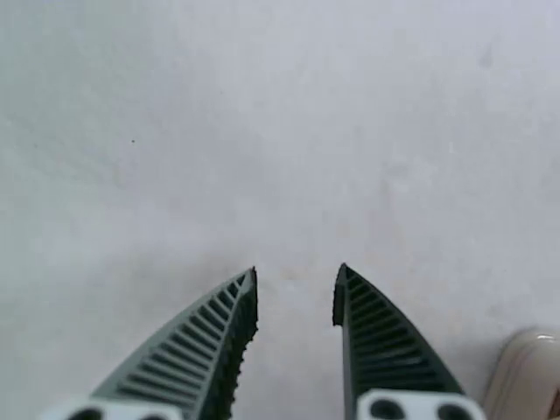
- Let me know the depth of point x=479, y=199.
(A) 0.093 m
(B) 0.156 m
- (B) 0.156 m
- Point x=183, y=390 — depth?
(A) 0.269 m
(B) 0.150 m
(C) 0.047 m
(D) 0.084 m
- (D) 0.084 m
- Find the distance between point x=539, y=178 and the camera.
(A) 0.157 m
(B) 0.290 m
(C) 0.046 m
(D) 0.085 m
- (A) 0.157 m
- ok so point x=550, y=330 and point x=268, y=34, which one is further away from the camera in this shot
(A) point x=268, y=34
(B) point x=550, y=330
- (B) point x=550, y=330
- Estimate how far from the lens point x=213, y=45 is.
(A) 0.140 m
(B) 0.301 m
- (A) 0.140 m
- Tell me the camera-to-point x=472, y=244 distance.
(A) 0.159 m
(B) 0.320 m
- (A) 0.159 m
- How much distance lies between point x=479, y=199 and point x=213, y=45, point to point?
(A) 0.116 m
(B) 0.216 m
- (A) 0.116 m
